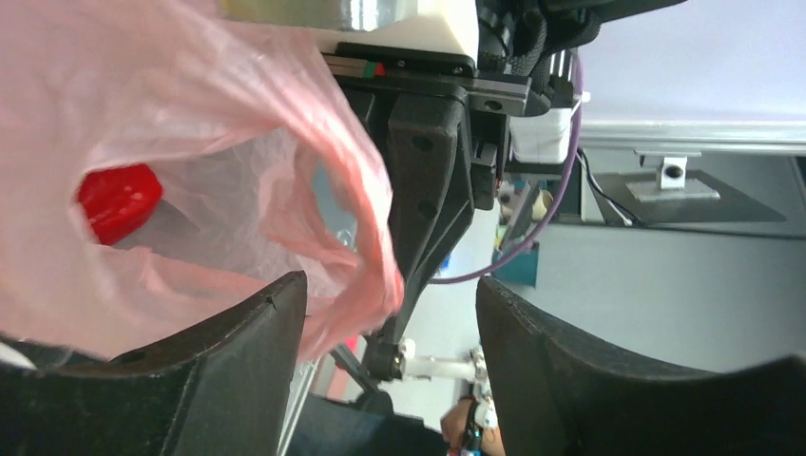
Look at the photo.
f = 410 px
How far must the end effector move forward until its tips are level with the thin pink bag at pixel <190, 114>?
1.7 centimeters.
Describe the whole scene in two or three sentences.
A sheer pink plastic bag fills the left side of the view, with a shiny red item visible through its opening. Black mechanical parts stand beside it, and two dark gripper fingers reach in from the bottom edge. A blurry room with pale surfaces, a purple cable and a monitor-like object on the right lies behind.
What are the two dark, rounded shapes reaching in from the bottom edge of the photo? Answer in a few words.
The gripper's fingers
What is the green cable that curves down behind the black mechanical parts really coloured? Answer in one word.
Purple
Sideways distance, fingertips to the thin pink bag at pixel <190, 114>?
Left 5.6 centimeters.
